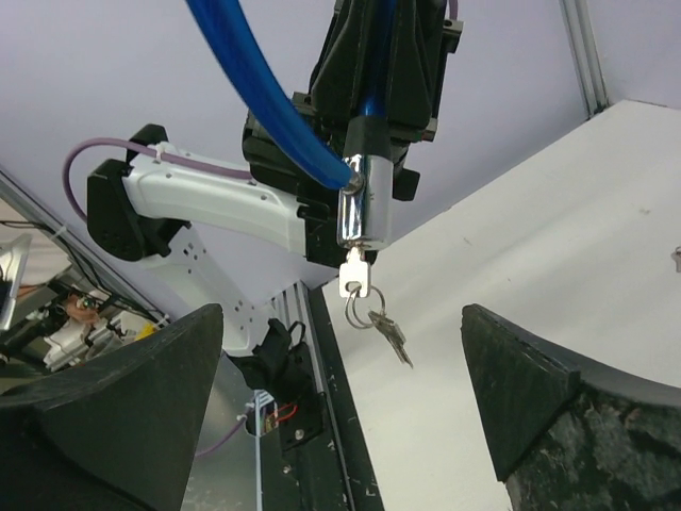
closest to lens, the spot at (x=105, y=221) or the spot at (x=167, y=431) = spot at (x=167, y=431)
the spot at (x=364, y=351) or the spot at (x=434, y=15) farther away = spot at (x=364, y=351)
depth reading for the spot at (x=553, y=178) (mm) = 736
